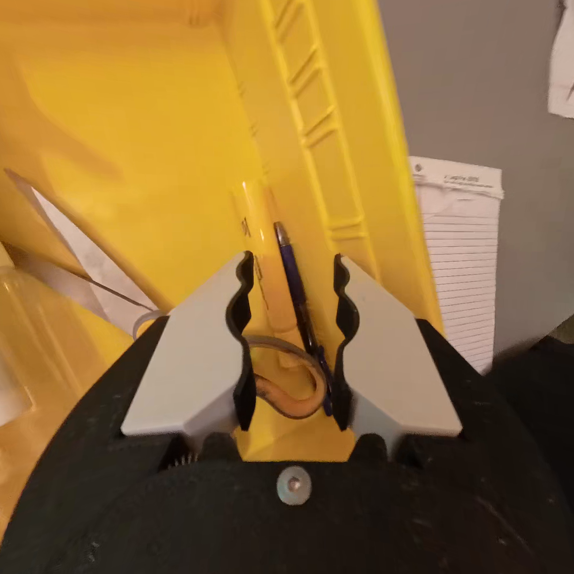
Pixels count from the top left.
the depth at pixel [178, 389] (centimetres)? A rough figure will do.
Pixel [178, 389] sits about 7 cm away.
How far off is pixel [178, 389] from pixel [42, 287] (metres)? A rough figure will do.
It comes to 0.11 m.
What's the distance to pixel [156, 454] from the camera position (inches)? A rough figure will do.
I'd estimate 2 in.
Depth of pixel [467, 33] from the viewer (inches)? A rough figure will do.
It's about 9 in away.
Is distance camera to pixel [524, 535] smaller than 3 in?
yep
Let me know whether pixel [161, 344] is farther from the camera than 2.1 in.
yep
